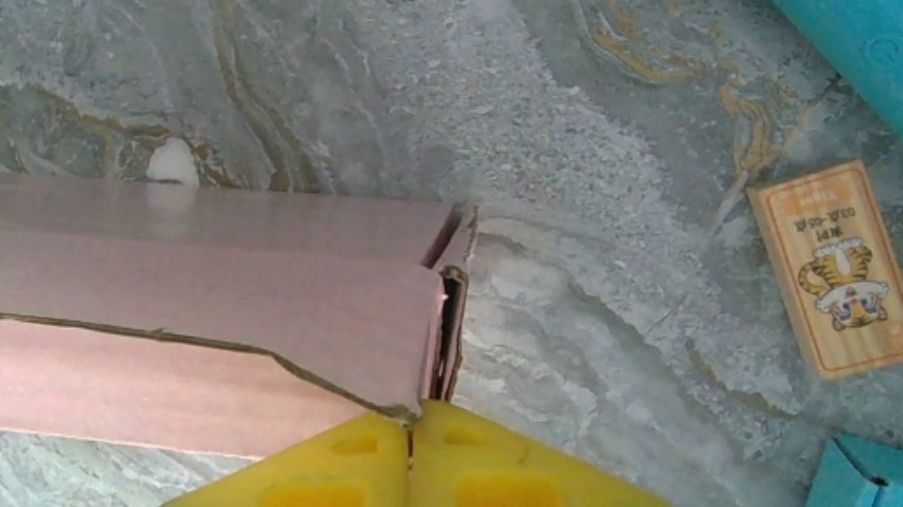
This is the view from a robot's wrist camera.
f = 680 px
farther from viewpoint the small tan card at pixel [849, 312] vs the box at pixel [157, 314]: small tan card
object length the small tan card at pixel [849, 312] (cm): 5.9
